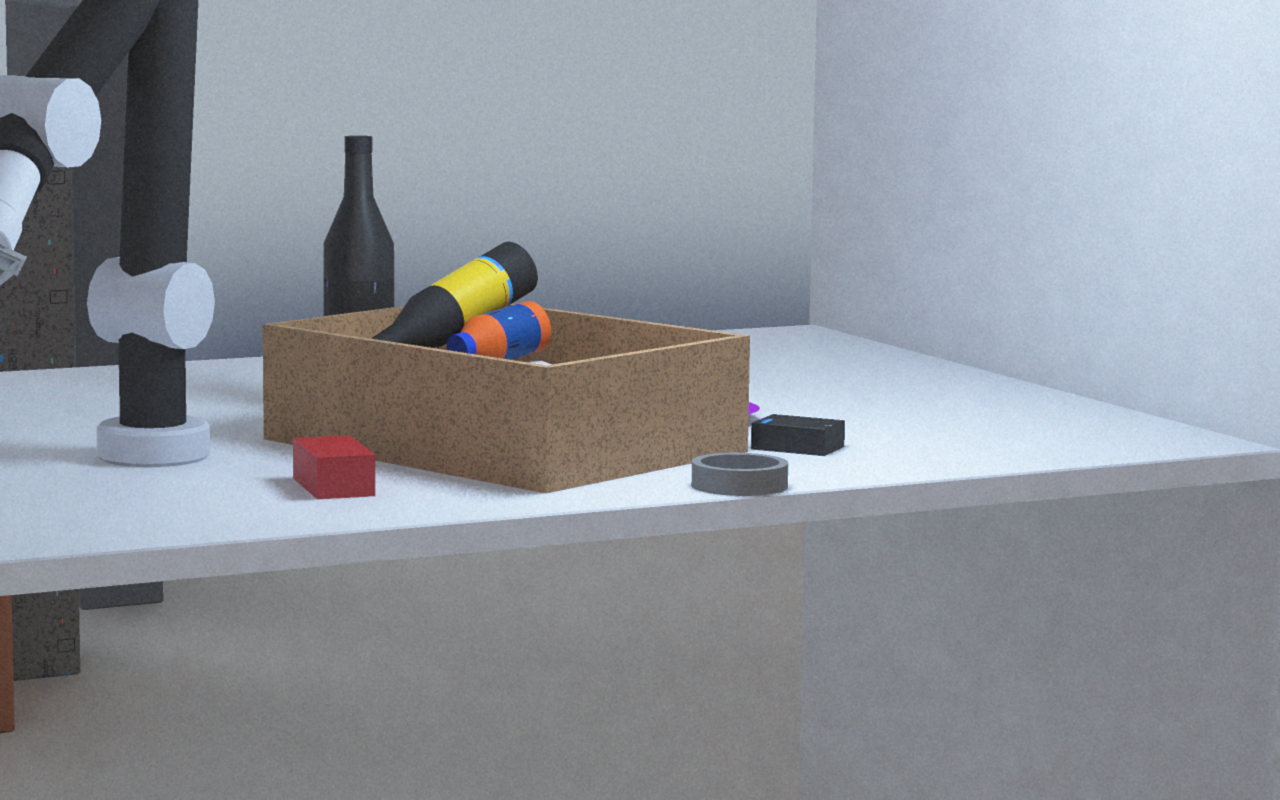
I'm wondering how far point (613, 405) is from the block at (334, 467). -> About 28cm, straight-line.
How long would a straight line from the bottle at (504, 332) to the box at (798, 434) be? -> About 32cm apart.
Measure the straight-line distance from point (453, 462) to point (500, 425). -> The distance is about 8cm.
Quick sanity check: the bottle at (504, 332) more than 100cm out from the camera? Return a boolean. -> True
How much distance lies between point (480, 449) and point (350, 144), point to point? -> Estimated: 47cm.
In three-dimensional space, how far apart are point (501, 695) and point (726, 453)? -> ~196cm
